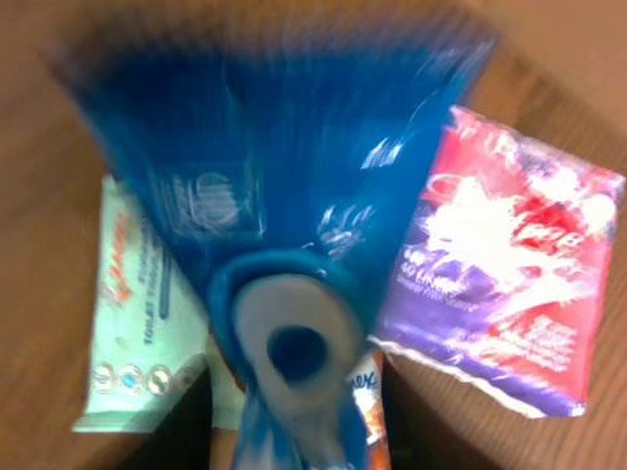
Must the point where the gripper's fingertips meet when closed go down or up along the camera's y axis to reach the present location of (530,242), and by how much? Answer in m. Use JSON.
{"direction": "up", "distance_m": 0.031}

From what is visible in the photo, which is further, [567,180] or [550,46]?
[550,46]

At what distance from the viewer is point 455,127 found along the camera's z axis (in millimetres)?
215

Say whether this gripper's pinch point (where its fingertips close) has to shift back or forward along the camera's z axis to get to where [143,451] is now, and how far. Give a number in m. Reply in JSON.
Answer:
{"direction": "back", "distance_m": 0.037}

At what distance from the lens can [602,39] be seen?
264mm

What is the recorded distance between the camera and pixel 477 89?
0.288 metres

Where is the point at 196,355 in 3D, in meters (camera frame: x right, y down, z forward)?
(-0.059, 0.061, 0.209)

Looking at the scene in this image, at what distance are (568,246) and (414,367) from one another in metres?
0.100

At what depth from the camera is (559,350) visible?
7.87 inches

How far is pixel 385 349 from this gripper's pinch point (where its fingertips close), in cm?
12.1

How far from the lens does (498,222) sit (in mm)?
205

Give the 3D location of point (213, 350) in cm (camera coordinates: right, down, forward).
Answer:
(-5.1, 5.9, 21.2)

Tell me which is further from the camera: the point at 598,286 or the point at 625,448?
the point at 625,448

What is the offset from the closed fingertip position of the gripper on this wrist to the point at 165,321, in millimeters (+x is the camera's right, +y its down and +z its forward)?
(-68, 9, 115)

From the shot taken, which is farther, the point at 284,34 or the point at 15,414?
the point at 284,34

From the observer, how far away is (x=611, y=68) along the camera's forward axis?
0.272 meters

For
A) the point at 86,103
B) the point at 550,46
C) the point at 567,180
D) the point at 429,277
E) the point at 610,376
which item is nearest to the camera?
the point at 429,277

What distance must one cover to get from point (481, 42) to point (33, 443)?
1.179 ft

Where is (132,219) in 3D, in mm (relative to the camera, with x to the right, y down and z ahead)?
(-97, -8, 222)

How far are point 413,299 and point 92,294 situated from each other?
0.165 m

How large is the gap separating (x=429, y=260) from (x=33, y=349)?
20.3 cm

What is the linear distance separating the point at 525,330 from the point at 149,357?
0.584 ft

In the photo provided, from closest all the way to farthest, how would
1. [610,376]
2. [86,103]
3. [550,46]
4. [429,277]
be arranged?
[429,277] → [86,103] → [610,376] → [550,46]

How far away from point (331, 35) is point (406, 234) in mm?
155

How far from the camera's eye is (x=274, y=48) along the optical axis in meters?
0.268

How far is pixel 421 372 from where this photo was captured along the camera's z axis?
24.1cm

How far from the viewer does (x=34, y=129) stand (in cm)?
23.1
